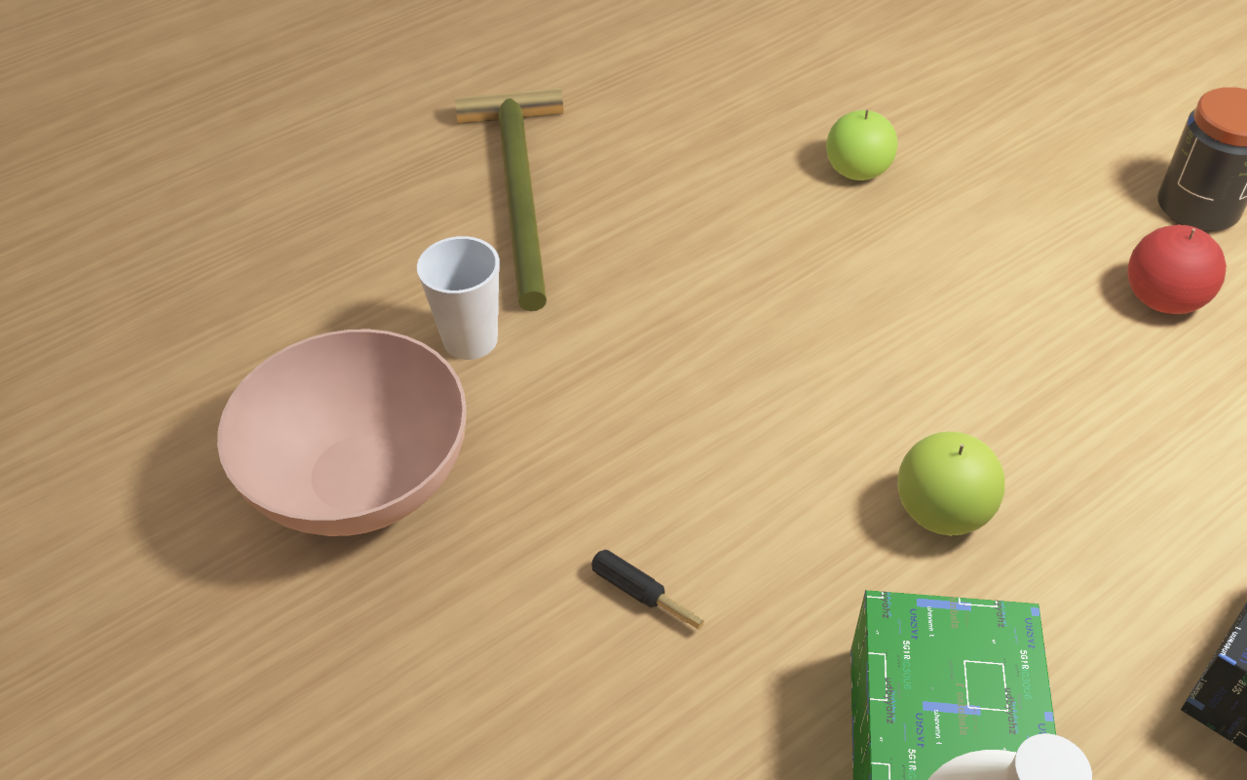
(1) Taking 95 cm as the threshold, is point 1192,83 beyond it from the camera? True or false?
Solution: True.
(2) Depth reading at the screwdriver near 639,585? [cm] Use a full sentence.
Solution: The screwdriver near 639,585 is at a depth of 89.5 cm.
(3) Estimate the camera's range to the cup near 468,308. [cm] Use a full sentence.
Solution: The camera sees the cup near 468,308 at a depth of 101.2 cm.
